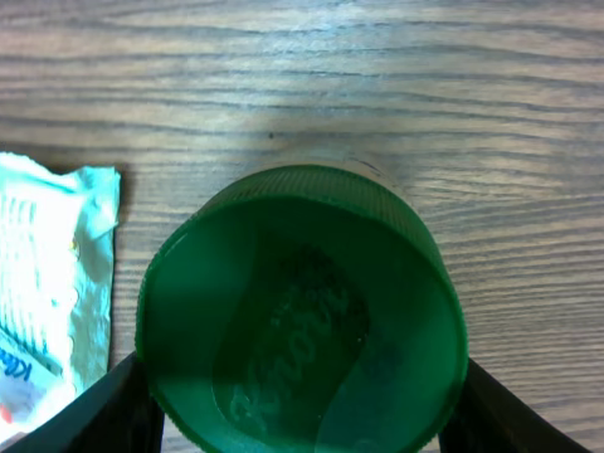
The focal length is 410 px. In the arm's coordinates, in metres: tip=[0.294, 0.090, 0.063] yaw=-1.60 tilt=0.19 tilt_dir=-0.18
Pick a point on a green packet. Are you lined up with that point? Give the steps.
Green packet: at (10, 224)
Spot straight below the gripper: (303, 374)
Error right in the image ~ -0.095 m
Error up in the image ~ 0.025 m
Image right, in the arm's axes = (cos(yaw), sin(yaw)) = (cos(-1.60), sin(-1.60)) = (-0.029, -1.000)
Image up, in the arm's axes = (-sin(yaw), cos(yaw)) = (1.000, -0.029)
Move = error right * image right + error up * image up = -0.095 * (-0.029, -1.000) + 0.025 * (1.000, -0.029) = (0.028, 0.094) m
New position = tip + move = (0.294, 0.090) + (0.028, 0.094) = (0.322, 0.184) m
Length of the move = sqrt(0.028**2 + 0.094**2) = 0.098 m
Lined up (within 0.02 m)? 0.098 >= 0.02, so no
